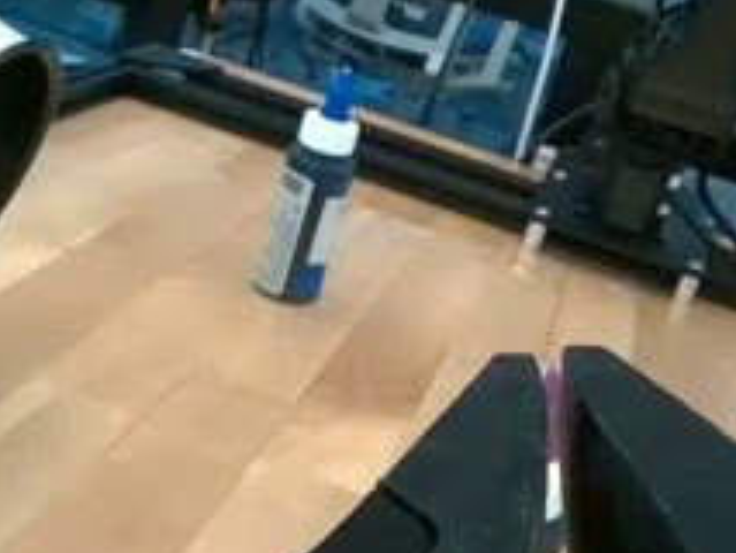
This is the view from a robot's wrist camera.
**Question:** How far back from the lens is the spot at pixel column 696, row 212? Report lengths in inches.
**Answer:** About 33.0 in.

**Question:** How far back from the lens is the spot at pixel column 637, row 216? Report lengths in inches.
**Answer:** About 29.6 in.

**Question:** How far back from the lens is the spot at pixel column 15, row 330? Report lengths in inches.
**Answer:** About 18.8 in.

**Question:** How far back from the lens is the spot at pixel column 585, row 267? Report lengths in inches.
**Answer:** About 29.2 in.

